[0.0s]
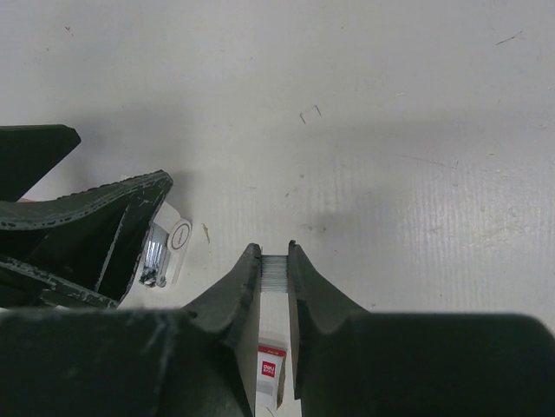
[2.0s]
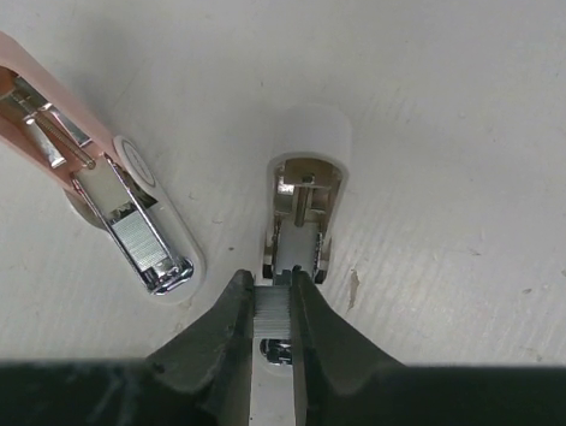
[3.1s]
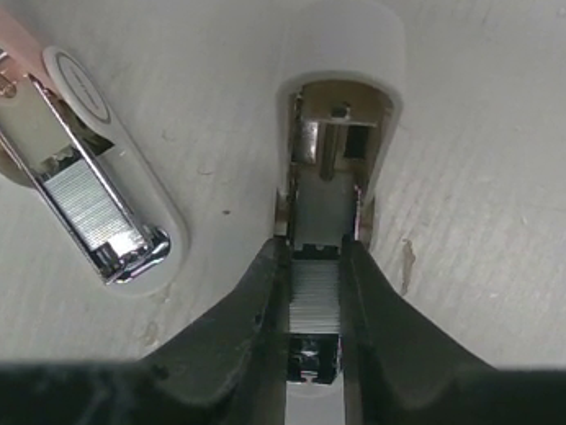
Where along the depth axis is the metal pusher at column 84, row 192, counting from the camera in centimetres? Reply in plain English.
Its depth is about 15.8 centimetres.
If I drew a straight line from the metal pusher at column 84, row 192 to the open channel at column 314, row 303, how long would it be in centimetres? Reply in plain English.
Around 6.3 centimetres.
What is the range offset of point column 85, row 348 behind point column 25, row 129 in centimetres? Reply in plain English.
Around 2.7 centimetres deeper.
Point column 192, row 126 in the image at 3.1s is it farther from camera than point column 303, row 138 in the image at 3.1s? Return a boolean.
true
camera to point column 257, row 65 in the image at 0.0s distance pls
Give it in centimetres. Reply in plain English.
I'd estimate 23.9 centimetres.
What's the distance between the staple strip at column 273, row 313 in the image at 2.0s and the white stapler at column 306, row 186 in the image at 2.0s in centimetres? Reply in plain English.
Roughly 4.4 centimetres.
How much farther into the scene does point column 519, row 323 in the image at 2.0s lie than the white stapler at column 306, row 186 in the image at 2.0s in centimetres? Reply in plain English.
5.5 centimetres, approximately.
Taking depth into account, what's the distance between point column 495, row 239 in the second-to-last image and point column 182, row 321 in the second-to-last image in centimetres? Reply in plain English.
roughly 13.1 centimetres
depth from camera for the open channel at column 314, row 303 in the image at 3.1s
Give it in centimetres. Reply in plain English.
The depth is 16.0 centimetres.
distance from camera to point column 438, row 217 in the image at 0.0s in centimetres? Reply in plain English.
About 21.0 centimetres from the camera.
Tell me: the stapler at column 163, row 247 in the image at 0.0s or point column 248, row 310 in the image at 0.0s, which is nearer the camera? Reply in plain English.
Point column 248, row 310 in the image at 0.0s is nearer.
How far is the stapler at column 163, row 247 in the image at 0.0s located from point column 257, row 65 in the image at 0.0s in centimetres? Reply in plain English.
Best guess: 15.0 centimetres.
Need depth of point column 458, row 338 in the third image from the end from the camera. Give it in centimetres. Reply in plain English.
It's about 3.2 centimetres away.
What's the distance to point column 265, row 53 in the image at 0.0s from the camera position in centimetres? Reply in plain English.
It's 23.7 centimetres away.
